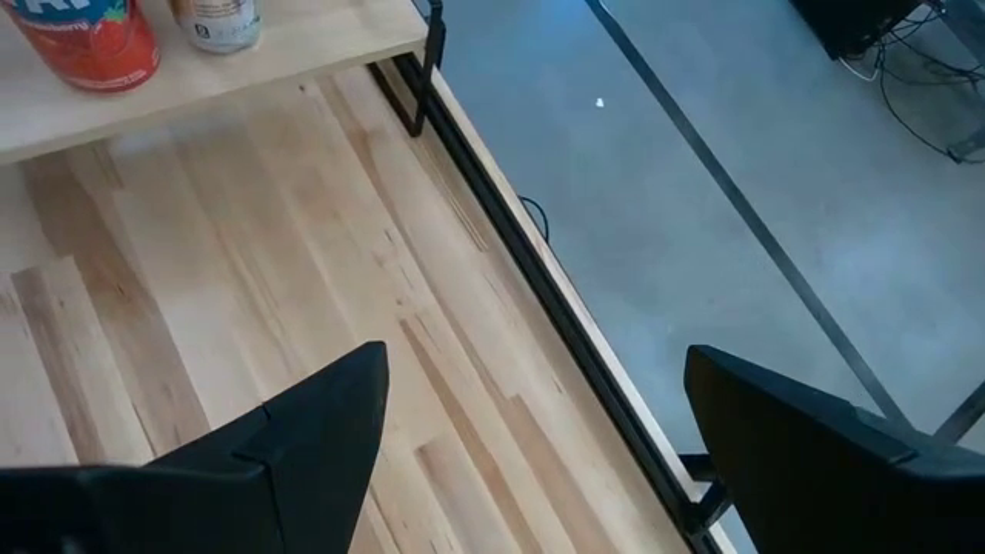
Which way should the gripper drift, right or left, to steer clear of the shelf board at x=327, y=36?
[A] left
[B] right
-> [B]
Which direction, left or right, do you sweep the red Fanta can at x=90, y=36 to get it closer to the gripper, as the camera sees it?
[A] right
[B] left
-> [A]
